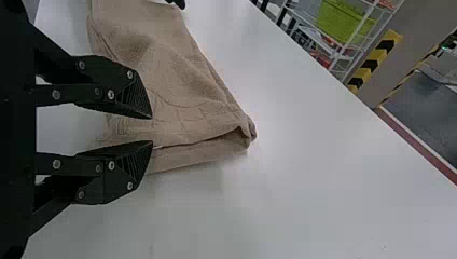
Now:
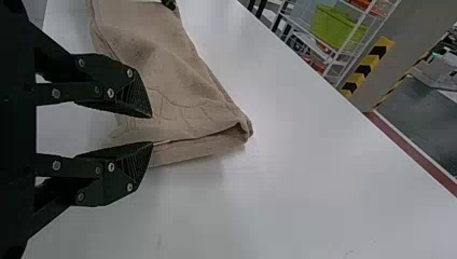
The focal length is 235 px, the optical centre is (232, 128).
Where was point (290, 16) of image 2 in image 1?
[295, 10]
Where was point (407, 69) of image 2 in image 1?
[416, 64]
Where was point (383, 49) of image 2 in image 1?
[390, 43]
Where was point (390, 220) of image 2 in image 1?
[401, 223]
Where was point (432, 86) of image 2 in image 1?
[441, 82]
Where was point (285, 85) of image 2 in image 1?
[289, 80]
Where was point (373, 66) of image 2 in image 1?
[380, 61]
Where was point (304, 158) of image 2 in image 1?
[309, 156]
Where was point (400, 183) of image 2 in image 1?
[411, 184]
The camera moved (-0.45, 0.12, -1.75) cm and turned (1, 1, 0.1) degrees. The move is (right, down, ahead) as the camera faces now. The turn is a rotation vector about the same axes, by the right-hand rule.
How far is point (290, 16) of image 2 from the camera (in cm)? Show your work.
In image 1: (295, 10)
Lens distortion: small
Without the rotation = (295, 10) rotated by (-1, -1, -0.1) degrees = (290, 15)
Parallax in y = 15 - 16 = -1 px, too small to triangulate
Depth by eye ≈ 205.8 cm
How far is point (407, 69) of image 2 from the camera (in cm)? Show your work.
In image 1: (416, 64)
Lens distortion: small
Without the rotation = (416, 64) rotated by (-1, -1, -0.1) degrees = (409, 69)
Parallax in x = 409 - 407 = 2 px, too small to triangulate
Depth by eye ≈ 239.5 cm
